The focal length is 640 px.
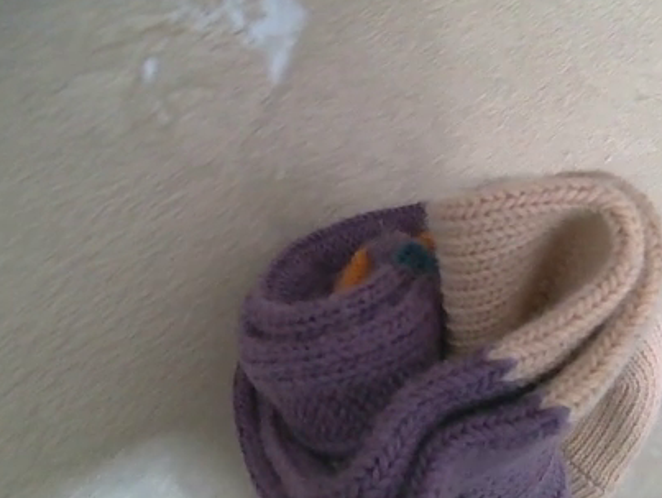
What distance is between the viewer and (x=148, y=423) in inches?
4.20

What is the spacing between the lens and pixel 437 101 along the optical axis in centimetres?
12.8

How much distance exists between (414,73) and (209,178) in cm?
4.6

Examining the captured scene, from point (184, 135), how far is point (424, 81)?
49 mm

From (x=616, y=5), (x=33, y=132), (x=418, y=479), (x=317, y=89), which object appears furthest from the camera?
(x=616, y=5)

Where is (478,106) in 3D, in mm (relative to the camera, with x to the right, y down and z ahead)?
(31, -30, 133)

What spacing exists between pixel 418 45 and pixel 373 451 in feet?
0.277

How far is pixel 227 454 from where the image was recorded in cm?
11.4

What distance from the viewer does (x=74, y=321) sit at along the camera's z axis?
9.9cm

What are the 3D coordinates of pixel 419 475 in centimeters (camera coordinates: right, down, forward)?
(1.0, 2.5, 6.9)

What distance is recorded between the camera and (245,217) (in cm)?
11.1

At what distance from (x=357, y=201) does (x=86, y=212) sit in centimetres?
4.8

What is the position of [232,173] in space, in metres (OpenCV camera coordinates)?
(-0.016, -0.013, 0.109)

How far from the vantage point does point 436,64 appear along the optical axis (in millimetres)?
127

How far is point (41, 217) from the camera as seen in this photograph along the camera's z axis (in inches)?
3.77

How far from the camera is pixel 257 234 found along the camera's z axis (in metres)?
0.112

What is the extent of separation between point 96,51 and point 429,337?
2.57 inches

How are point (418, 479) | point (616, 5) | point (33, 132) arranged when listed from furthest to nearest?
point (616, 5) > point (33, 132) > point (418, 479)

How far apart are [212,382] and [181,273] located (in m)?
0.020

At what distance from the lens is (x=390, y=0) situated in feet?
0.394

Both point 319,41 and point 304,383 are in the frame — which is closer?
point 304,383

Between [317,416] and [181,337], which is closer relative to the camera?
[317,416]
